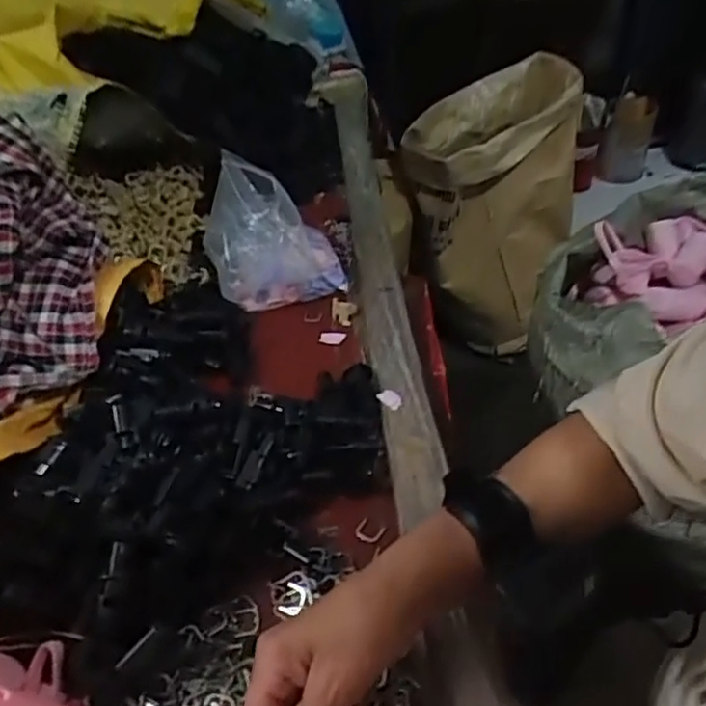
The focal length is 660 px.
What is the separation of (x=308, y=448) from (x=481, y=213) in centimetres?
88.3

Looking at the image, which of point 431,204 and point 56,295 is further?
point 431,204

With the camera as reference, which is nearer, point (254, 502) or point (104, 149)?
point (254, 502)

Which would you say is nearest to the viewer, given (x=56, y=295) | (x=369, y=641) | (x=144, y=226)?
(x=369, y=641)

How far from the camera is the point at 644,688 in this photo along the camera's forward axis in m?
0.489

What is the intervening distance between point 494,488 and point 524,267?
1091 mm

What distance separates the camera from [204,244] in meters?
0.721

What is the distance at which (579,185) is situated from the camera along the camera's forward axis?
5.089 feet

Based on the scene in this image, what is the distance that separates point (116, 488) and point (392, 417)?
22.1 cm

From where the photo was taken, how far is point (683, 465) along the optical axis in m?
0.347

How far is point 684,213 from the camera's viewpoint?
2.395 ft

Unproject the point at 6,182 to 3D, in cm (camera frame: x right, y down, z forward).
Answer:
(-32.1, -15.8, 61.0)

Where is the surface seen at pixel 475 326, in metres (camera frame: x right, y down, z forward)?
(0.274, -0.059, 1.465)

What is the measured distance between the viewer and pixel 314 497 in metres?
0.500

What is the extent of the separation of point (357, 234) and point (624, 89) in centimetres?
98.8

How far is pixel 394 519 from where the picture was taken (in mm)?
490

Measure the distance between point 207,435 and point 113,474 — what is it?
0.274ft

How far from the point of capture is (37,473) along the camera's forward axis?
1.615ft

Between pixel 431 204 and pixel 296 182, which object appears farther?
pixel 431 204

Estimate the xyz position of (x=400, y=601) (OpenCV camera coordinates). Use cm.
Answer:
(2.5, 12.9, 34.1)

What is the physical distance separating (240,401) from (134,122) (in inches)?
16.26

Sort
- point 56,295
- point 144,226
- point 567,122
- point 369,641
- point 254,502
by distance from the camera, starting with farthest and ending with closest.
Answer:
point 567,122
point 144,226
point 56,295
point 254,502
point 369,641

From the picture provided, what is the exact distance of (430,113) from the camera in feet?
4.013
